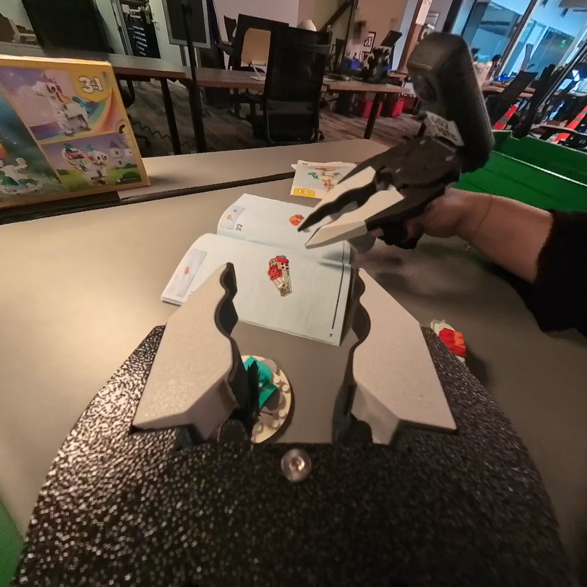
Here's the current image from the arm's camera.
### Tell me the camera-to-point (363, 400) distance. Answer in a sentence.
The camera is 0.069 m from point (363, 400).

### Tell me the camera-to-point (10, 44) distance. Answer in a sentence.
The camera is 1.668 m from point (10, 44).

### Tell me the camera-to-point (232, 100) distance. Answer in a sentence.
The camera is 2.282 m from point (232, 100).

